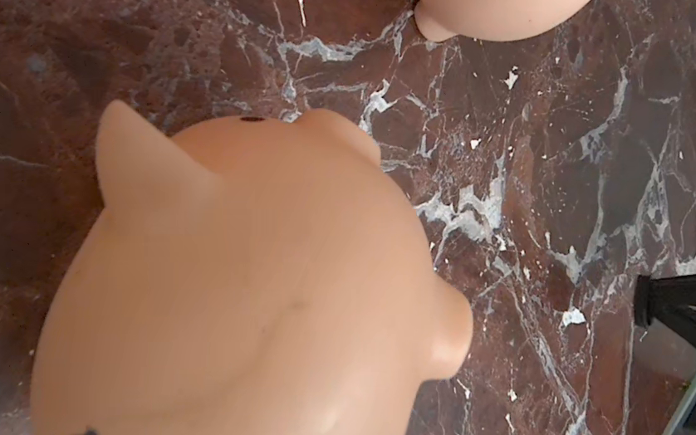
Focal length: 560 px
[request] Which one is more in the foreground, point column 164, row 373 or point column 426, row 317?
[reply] Point column 164, row 373 sits closer.
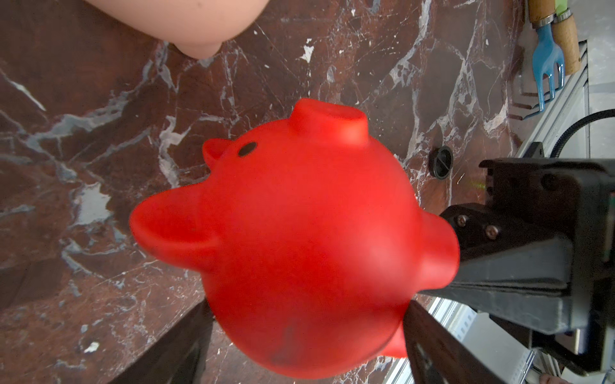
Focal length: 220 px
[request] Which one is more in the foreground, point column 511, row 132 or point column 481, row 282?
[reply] Point column 481, row 282 sits closer.
